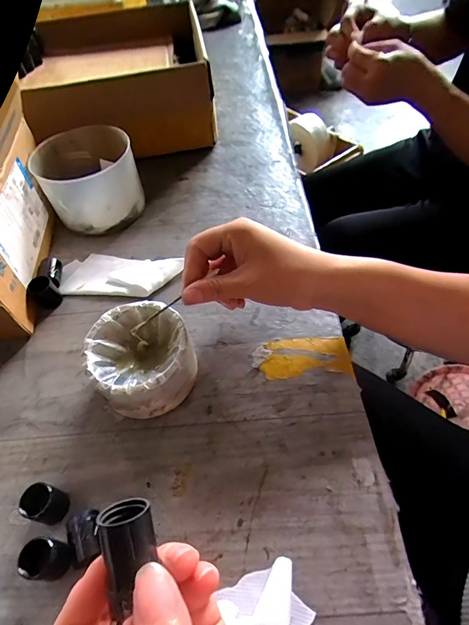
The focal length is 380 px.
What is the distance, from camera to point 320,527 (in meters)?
0.256

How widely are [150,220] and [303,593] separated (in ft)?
1.298

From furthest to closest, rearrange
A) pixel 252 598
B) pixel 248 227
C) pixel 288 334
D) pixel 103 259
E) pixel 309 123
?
pixel 309 123 > pixel 103 259 > pixel 288 334 > pixel 248 227 > pixel 252 598

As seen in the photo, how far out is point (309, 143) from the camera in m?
1.287

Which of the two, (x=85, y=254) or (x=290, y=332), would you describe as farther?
(x=85, y=254)

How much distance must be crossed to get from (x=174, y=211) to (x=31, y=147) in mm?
175

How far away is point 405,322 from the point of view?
0.314 meters

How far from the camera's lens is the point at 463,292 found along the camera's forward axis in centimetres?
31.0

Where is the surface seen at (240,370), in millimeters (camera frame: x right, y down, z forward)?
(5, 51, 331)

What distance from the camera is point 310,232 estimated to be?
0.427 m

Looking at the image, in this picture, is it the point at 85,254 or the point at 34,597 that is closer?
the point at 34,597

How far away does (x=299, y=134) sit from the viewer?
1.269m

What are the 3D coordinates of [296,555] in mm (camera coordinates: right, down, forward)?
(41, 160, 247)

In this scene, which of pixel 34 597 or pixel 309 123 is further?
pixel 309 123

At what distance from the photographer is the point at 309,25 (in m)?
2.098

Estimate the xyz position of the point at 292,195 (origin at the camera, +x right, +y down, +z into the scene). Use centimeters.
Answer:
(7.2, -14.6, 46.8)

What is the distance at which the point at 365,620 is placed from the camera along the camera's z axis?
0.737 ft

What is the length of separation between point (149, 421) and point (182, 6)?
679 mm

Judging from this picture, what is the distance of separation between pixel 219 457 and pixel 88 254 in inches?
10.91

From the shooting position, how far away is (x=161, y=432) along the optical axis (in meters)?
0.302

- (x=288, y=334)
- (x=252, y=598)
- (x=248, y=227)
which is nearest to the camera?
(x=252, y=598)

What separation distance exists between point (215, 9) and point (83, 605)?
3.559 ft

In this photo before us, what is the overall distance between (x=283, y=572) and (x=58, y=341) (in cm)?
27.5
